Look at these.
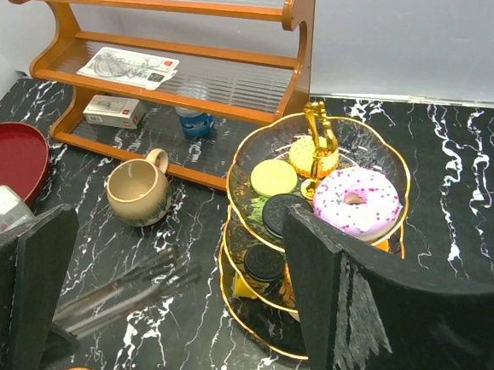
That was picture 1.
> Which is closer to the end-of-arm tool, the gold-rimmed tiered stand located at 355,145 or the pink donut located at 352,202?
The pink donut.
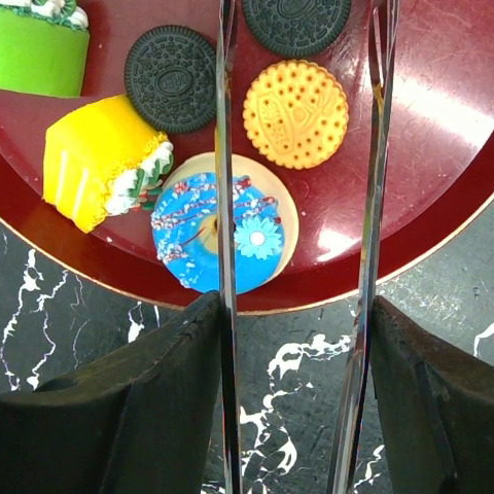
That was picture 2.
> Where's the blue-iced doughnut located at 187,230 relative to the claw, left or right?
Left.
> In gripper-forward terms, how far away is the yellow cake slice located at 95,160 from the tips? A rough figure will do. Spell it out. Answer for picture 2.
Sixty-one millimetres.
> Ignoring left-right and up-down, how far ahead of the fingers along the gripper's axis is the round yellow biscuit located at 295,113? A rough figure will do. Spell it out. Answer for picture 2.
Ninety-three millimetres.
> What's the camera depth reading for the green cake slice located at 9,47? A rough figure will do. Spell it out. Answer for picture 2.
One hundred sixty-seven millimetres.
